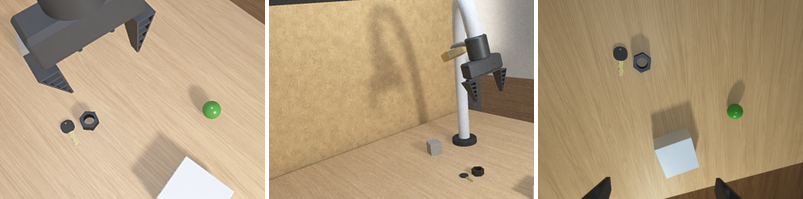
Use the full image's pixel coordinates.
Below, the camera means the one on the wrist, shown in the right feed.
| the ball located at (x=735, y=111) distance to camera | 15 inches. |
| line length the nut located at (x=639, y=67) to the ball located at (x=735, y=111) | 9 inches. |
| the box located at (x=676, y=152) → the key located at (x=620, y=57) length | 9 inches. |
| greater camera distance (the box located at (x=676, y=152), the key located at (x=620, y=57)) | The box. |
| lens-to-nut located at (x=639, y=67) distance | 13 inches. |
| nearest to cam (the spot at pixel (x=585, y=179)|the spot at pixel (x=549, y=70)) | The spot at pixel (x=549, y=70). |
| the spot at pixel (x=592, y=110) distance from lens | 14 inches. |
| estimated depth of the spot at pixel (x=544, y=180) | 16 inches. |
